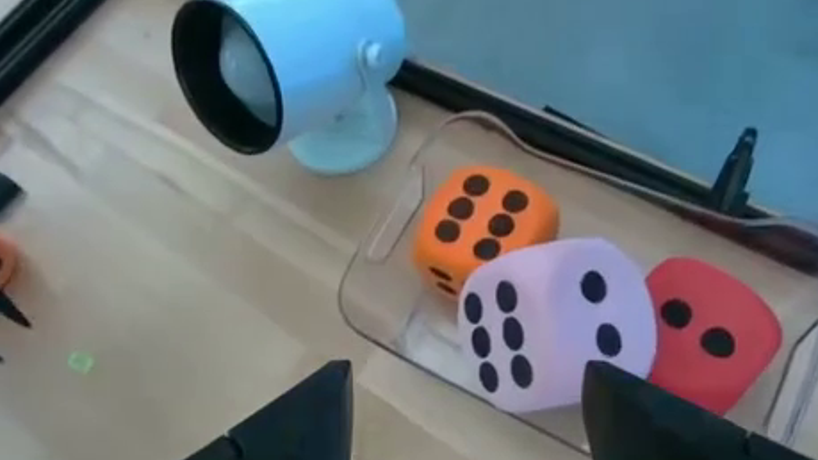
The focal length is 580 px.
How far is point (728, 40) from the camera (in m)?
1.539
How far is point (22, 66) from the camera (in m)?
0.645
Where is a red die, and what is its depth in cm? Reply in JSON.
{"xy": [719, 327], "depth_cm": 33.1}
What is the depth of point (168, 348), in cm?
48.7
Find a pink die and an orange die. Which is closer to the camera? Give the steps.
Pink die: at (556, 307), depth ≈ 28.4 cm
Orange die: at (489, 216), depth ≈ 38.1 cm
Compare the depths: 28.4 < 38.1
Closer: pink die
